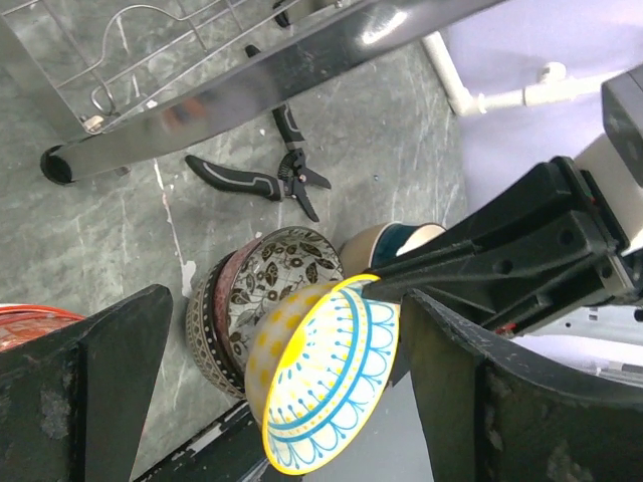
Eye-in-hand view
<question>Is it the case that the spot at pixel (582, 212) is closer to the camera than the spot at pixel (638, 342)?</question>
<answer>Yes</answer>
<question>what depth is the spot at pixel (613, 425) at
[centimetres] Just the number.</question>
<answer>5.0</answer>
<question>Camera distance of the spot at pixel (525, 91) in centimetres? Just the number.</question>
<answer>67.4</answer>
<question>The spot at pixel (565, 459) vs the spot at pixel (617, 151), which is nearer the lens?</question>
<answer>spot at pixel (565, 459)</answer>
